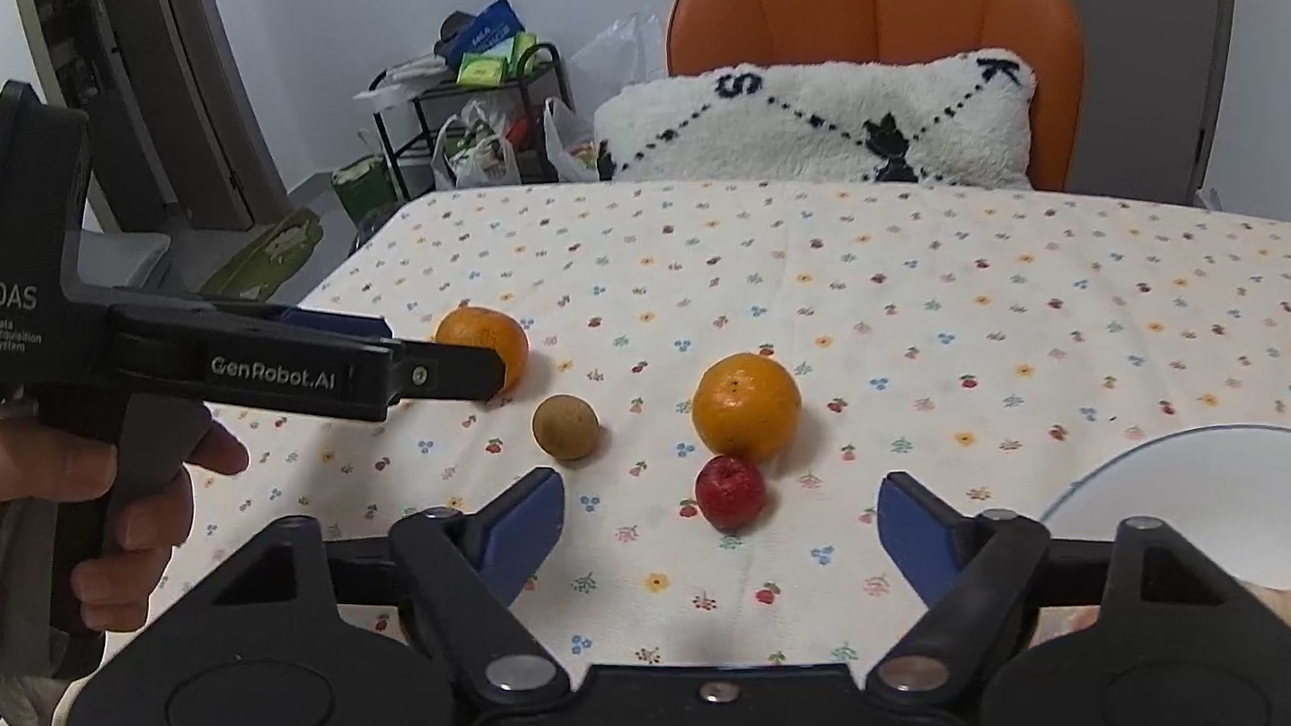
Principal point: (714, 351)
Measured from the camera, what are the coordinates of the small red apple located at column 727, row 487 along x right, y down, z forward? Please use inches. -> (0.1, 2.2, 8.6)
